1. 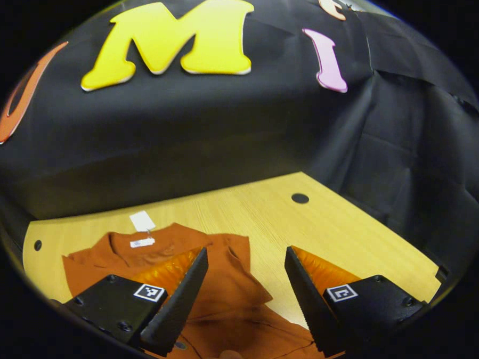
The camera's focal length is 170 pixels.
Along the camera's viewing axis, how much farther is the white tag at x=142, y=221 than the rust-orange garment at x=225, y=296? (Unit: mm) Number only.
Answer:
168
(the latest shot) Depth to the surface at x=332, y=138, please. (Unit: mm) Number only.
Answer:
533
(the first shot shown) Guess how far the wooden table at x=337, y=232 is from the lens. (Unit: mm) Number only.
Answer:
373
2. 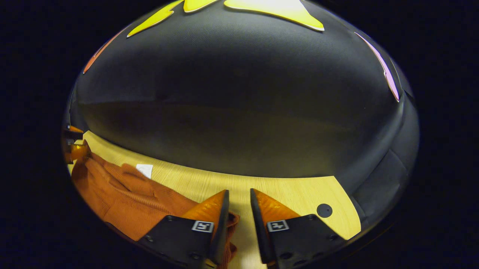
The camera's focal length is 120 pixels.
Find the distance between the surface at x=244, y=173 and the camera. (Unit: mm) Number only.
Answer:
245
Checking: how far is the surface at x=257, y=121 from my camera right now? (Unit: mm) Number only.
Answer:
163
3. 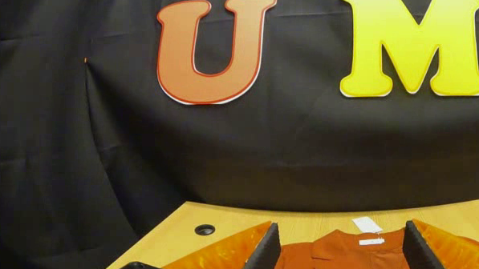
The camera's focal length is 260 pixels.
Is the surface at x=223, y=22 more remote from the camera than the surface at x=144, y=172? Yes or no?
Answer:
No
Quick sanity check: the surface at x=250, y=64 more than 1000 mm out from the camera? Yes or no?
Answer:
No
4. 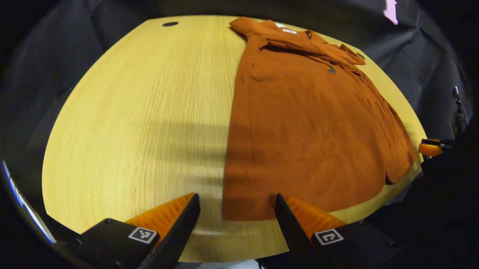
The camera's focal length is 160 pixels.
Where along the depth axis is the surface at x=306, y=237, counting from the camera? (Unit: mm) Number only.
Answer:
71
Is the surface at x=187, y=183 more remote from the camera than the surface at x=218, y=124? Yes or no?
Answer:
No
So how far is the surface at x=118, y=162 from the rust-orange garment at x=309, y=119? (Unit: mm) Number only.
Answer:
275
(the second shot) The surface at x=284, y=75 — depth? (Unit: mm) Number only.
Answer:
120
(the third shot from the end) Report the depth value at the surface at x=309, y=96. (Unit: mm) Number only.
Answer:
134
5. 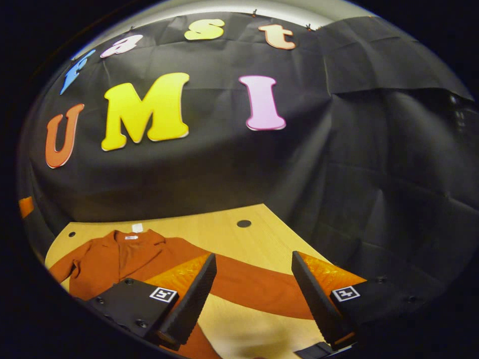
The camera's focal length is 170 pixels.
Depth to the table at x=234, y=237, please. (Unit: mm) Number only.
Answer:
475
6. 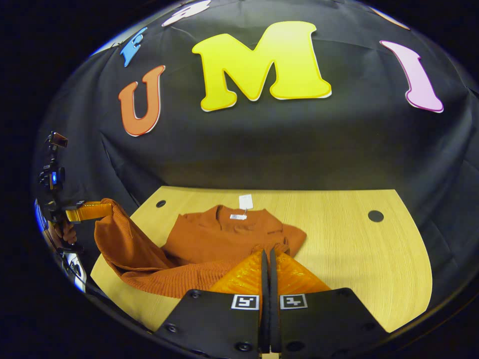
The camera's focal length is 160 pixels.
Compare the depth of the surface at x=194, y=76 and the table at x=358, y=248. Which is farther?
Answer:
surface at x=194, y=76
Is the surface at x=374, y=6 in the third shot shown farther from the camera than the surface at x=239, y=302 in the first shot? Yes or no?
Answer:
Yes
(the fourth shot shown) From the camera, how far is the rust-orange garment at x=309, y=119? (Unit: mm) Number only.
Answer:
226
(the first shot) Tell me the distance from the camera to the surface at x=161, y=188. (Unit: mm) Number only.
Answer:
379
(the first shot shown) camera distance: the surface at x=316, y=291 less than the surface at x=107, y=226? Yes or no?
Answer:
Yes
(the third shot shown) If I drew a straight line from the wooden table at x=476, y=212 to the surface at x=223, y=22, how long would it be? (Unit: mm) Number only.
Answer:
865
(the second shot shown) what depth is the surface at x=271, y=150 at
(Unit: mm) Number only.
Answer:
199
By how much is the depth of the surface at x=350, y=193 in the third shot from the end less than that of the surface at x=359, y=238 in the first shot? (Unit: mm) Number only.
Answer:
173
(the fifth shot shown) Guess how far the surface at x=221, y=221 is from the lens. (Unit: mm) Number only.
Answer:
580
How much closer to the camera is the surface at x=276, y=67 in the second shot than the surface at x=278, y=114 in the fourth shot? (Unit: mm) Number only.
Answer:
109
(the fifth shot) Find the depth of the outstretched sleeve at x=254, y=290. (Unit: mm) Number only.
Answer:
262
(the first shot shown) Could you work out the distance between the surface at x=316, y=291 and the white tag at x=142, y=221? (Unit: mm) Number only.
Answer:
436
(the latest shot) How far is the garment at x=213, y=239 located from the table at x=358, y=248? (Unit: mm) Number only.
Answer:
377
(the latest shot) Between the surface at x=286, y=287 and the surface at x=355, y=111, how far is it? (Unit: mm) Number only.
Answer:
414
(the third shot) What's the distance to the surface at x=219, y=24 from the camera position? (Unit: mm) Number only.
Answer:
591
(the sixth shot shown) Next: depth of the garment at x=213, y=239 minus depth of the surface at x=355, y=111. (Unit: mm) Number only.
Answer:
139
